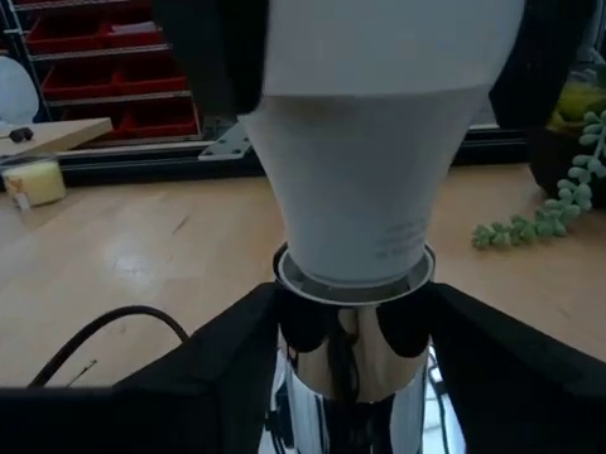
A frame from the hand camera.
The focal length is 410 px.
camera depth of point [562, 279]: 0.214 metres.
nearer the camera, point [15, 168] or point [95, 299]: Point [95, 299].
point [158, 265] z distance from camera: 0.272 metres.
point [134, 327] depth from viewpoint: 0.215 metres.
distance camera to point [205, 371]: 0.062 metres.
estimated 3D distance, point [95, 299] to point [15, 168]: 0.234 metres.
point [268, 333] z distance from camera: 0.087 metres.
